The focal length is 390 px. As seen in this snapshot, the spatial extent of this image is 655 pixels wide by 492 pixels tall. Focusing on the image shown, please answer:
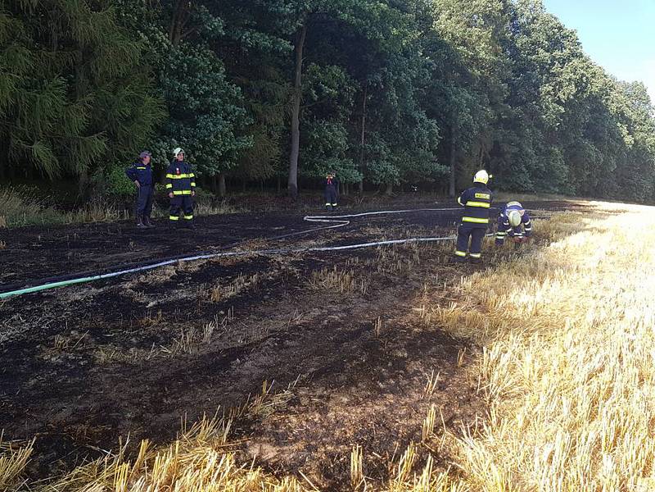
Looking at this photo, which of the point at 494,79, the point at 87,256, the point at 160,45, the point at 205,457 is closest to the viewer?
the point at 205,457

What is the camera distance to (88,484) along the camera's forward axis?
5.63 feet

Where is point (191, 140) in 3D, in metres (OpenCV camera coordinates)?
(-4.53, -3.52, 13.10)

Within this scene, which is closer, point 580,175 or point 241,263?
point 241,263

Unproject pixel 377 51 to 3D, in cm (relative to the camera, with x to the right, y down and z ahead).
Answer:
(245, -963, 1942)

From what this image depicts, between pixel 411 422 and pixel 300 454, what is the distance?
71 centimetres

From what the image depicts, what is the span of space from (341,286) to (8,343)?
3.27 metres

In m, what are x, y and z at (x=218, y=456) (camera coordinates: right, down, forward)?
(-0.53, 1.02, 1.91)

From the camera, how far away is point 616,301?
455cm

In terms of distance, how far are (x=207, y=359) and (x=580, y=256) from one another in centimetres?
717

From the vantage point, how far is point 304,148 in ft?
65.1

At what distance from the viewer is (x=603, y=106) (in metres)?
40.3

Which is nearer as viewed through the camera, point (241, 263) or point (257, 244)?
point (241, 263)

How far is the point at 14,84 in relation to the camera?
28.8 feet

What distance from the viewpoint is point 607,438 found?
213cm

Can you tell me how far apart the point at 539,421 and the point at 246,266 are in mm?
4324

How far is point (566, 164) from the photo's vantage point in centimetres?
3828

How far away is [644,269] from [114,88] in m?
13.0

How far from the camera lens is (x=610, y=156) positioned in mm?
41688

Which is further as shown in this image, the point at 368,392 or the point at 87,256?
the point at 87,256

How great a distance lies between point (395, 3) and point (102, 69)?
16646 millimetres

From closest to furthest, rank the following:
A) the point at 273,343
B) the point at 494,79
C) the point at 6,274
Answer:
the point at 273,343, the point at 6,274, the point at 494,79

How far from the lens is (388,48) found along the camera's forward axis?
19.2m
